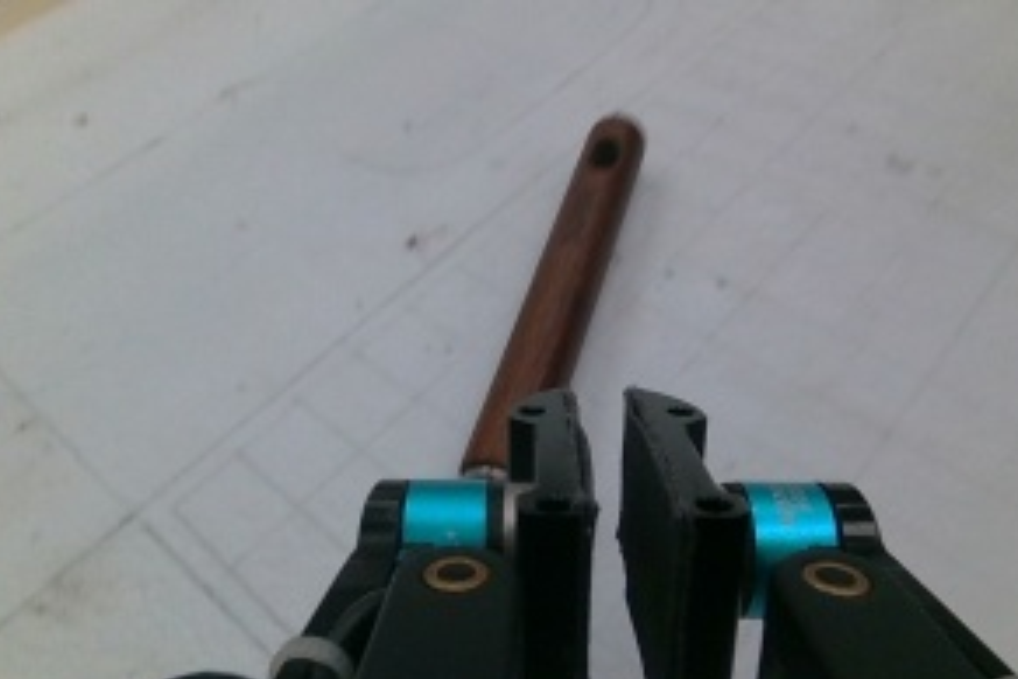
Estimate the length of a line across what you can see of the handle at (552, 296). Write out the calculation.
True span ~ 1.7 cm
Edges: (528, 287), (590, 311)
Apparent span = sqrt((590 - 528)**2 + (311 - 287)**2) = 66 px
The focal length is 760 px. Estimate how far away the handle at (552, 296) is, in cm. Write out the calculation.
Depth = focal length * true span / apparent span = 760 * 1.7 / 66 = 19.6 cm
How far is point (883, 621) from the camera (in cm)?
6.1
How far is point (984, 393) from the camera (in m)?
0.17
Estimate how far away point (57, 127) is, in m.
0.28
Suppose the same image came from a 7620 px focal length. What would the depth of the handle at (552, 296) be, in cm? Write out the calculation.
Depth = focal length * true span / apparent span = 7620 * 1.7 / 66 = 196.3 cm
